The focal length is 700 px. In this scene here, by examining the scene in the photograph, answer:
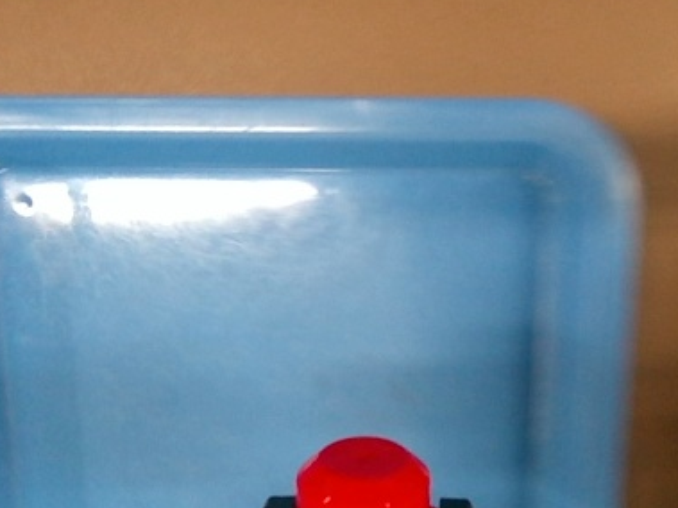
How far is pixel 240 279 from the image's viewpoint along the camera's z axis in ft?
0.890

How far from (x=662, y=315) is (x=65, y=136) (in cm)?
22.5

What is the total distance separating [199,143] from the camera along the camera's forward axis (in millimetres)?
244

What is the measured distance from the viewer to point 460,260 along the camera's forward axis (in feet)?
0.863

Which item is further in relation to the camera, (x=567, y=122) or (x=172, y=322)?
(x=172, y=322)

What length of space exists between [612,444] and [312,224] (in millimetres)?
138

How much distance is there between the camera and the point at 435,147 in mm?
237

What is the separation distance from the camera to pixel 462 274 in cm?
26.4

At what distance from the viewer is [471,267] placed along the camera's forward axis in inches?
10.36

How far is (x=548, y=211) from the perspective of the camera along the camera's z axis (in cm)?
25.6

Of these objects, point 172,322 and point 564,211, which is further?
point 172,322

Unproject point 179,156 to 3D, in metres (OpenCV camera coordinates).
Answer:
(-0.056, -0.034, 0.257)

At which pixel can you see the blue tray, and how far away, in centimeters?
[13, 315], 28.1 centimeters

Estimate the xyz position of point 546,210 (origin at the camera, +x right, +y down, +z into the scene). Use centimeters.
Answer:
(7.8, -1.6, 25.6)

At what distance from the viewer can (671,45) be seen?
0.246 meters

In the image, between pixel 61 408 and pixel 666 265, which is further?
pixel 61 408

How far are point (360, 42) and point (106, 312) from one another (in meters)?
0.141

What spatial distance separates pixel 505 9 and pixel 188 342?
0.172m
